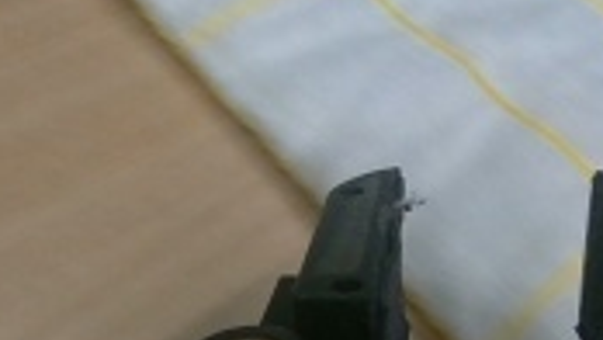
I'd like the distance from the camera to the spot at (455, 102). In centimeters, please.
The spot at (455, 102) sits about 15.6 cm away.
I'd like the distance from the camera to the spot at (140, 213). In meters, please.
It's 0.152 m away.
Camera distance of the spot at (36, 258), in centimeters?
I'd say 14.6 cm.
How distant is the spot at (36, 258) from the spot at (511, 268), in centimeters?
Approximately 8.8 cm.
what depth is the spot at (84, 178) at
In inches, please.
About 6.2 in from the camera.
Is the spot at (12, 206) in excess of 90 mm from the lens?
yep
